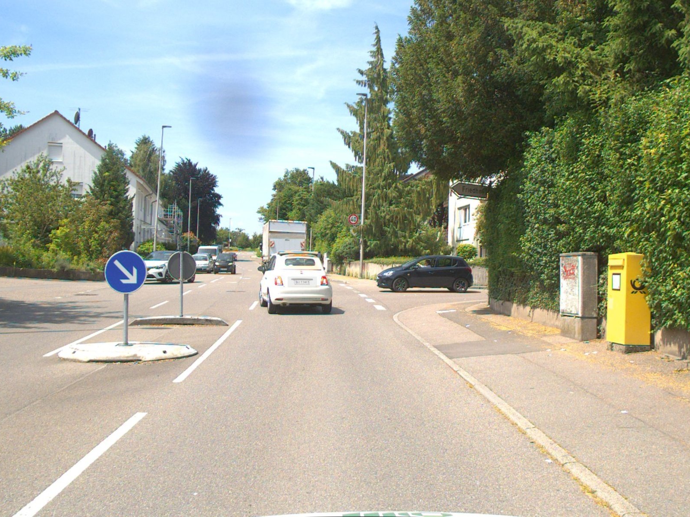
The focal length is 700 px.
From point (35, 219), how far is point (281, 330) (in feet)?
85.6

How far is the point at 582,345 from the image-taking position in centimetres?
1043

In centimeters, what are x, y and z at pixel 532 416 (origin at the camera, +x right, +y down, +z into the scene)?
(172, 139, 638)

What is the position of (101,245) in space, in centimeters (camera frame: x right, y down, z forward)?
(-1247, -64, 3598)

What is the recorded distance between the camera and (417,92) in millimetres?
14534

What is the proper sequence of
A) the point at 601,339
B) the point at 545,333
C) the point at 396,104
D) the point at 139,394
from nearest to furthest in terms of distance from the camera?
the point at 139,394 → the point at 601,339 → the point at 545,333 → the point at 396,104

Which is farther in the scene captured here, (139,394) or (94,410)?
(139,394)

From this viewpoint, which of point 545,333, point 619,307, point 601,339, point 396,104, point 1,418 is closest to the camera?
point 1,418

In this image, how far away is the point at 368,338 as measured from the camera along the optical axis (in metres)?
12.7

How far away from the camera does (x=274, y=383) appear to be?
8.24 meters

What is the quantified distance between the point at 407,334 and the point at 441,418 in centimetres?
688

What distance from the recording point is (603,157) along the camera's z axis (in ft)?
34.5

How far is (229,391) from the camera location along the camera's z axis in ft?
25.4

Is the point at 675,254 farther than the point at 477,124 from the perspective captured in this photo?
No

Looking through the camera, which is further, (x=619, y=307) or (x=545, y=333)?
(x=545, y=333)

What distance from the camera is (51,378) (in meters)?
8.58

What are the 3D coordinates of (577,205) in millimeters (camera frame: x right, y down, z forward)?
(3803, -828, 11307)

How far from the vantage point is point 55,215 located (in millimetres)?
35366

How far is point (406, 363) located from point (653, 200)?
12.7 ft

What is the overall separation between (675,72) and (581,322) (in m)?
3.84

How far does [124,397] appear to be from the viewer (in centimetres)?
741

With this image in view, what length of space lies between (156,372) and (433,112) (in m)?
8.26

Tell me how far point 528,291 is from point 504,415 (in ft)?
25.7
